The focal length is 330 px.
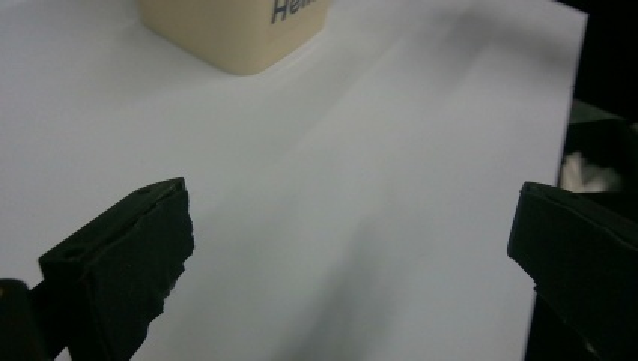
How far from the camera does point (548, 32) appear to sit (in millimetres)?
415

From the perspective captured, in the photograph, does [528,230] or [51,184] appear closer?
[528,230]

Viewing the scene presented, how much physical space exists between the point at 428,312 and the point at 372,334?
0.037 meters

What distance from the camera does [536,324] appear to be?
200 mm

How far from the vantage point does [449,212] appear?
0.231 metres

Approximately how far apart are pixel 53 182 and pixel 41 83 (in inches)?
3.93

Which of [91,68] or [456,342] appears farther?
[91,68]

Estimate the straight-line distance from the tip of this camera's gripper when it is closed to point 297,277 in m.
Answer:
0.092

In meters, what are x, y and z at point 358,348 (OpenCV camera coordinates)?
(0.021, 0.088, 0.172)

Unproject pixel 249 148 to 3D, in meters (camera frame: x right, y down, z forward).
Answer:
(-0.051, -0.024, 0.239)

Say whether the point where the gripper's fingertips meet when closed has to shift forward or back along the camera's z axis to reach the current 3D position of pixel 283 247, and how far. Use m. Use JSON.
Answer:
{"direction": "forward", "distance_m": 0.084}

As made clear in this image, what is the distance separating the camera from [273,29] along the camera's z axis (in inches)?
10.48

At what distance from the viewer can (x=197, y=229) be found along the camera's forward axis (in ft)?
0.644

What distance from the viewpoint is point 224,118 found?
252 mm

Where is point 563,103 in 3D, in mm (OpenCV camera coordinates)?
(249, -79, 330)

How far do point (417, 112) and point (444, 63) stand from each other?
0.090 m

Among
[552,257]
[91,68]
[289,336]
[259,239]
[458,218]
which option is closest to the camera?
[552,257]

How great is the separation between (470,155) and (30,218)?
0.304 m

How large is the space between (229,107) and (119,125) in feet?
0.260

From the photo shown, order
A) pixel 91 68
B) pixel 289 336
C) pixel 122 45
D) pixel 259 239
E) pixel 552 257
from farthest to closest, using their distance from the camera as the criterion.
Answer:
pixel 122 45
pixel 91 68
pixel 259 239
pixel 289 336
pixel 552 257

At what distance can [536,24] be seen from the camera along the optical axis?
42.1 centimetres

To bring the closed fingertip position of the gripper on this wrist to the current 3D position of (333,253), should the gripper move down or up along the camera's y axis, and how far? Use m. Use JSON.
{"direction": "down", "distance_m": 0.037}

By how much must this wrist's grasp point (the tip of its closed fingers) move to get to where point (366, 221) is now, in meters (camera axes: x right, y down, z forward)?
(0.022, 0.020, 0.103)

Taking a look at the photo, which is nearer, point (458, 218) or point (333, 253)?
point (333, 253)

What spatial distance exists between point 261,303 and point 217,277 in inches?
1.12

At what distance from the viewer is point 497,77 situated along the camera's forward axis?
1.114 ft

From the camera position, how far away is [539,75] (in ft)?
1.157
